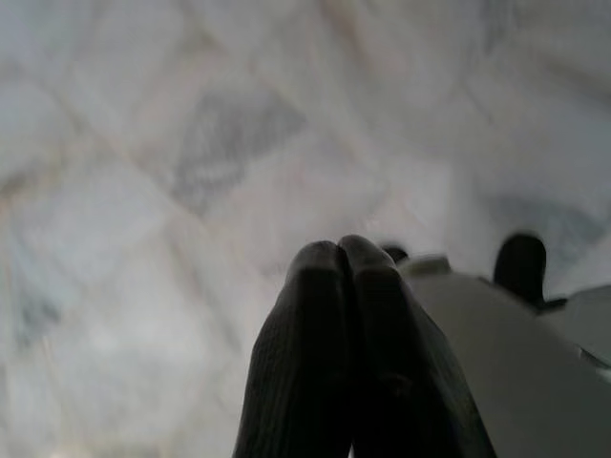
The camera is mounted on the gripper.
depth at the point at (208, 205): 66 cm
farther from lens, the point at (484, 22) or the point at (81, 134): the point at (81, 134)
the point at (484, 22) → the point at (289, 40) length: 31 cm
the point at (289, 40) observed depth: 64 cm
